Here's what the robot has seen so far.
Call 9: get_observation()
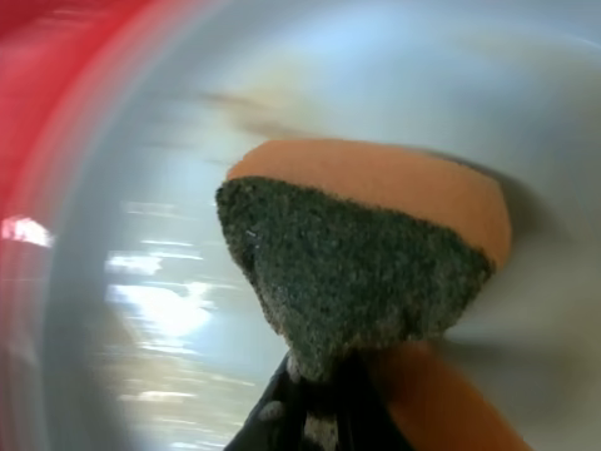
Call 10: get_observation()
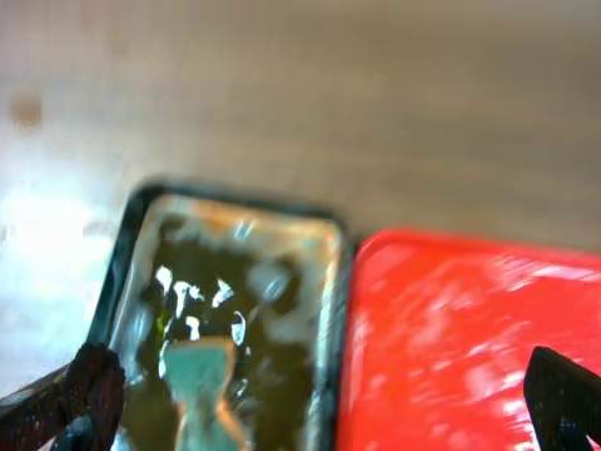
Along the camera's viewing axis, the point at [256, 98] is 42.8 cm out.
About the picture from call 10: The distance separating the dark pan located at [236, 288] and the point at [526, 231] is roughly 29.5 cm.
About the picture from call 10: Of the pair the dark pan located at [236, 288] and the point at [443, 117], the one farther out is the point at [443, 117].
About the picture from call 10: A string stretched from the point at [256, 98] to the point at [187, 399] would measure 29.1 cm.
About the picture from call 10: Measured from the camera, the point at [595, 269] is 38.7 cm away.
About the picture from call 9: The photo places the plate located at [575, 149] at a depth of 9.3 cm.
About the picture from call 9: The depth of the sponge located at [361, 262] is 8.0 cm.
